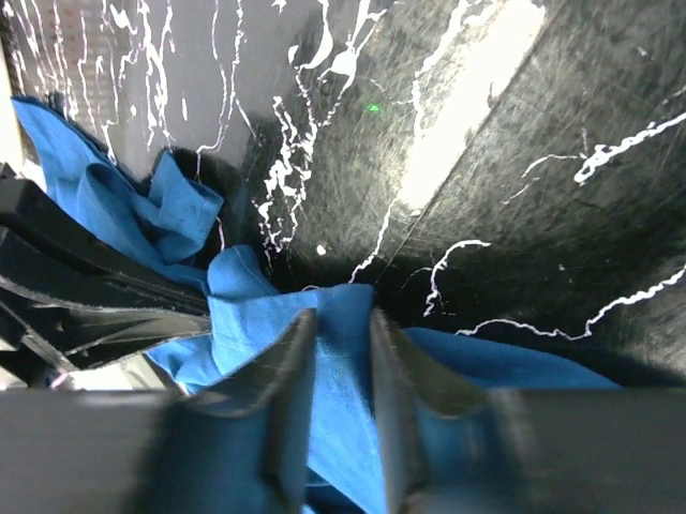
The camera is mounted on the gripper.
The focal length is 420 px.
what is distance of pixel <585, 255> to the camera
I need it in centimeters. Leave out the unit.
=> 10.7
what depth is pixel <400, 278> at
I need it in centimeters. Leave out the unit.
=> 15.3
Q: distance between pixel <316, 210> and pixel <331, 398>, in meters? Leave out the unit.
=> 0.073
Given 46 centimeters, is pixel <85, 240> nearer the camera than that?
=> Yep.
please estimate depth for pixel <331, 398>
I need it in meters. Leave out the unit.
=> 0.151
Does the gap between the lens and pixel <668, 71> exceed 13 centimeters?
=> Nope.
